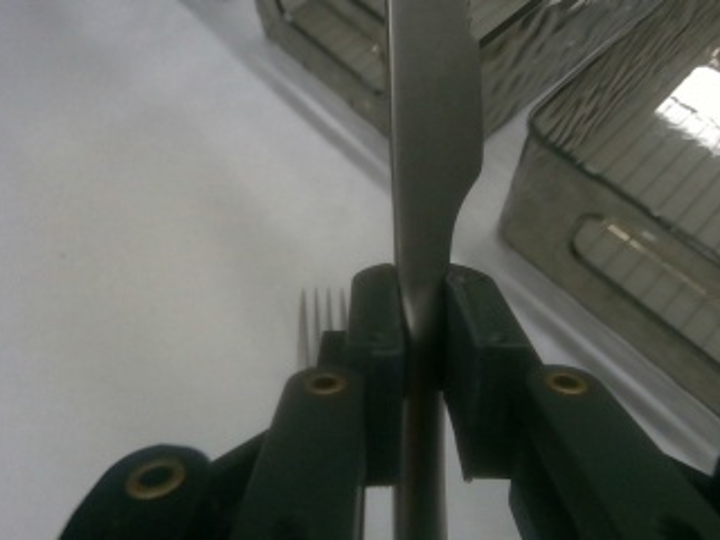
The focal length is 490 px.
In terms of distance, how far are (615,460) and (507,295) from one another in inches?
6.97

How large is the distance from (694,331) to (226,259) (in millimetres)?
199

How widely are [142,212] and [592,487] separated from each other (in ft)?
0.828

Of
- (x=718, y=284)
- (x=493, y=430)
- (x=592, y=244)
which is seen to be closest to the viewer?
(x=493, y=430)

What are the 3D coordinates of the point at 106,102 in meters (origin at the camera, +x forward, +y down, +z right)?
(0.285, -0.097, -0.146)

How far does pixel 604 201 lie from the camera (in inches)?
6.29

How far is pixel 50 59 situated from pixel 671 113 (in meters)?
0.360

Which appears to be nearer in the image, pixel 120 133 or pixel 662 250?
pixel 662 250

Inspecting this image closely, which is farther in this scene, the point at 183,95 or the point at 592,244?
the point at 183,95

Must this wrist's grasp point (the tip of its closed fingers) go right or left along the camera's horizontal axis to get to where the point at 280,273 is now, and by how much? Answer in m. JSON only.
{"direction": "left", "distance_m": 0.050}

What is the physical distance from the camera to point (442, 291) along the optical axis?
84 mm

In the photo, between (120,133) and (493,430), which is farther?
(120,133)

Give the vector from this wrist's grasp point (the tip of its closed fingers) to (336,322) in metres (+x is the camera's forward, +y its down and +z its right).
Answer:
(0.111, 0.017, -0.023)

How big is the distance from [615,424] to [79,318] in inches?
9.46

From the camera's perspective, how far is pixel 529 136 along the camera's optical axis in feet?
0.558

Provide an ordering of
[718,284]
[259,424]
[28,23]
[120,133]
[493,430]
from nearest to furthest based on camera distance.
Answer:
[493,430]
[718,284]
[259,424]
[120,133]
[28,23]

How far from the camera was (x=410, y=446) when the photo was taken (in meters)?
0.087

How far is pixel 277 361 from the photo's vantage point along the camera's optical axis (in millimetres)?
218

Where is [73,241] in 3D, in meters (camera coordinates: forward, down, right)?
(0.250, -0.014, -0.145)

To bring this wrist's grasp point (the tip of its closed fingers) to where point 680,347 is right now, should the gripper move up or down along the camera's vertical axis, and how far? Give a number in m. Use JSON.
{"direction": "down", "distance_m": 0.023}

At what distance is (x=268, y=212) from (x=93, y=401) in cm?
11.6

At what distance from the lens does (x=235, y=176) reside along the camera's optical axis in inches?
10.18

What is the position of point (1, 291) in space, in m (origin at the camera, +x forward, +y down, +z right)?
(0.242, 0.010, -0.175)

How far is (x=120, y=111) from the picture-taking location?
0.282 m

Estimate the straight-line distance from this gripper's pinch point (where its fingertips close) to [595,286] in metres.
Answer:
0.119

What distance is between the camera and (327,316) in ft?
0.737

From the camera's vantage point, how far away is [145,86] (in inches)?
11.36
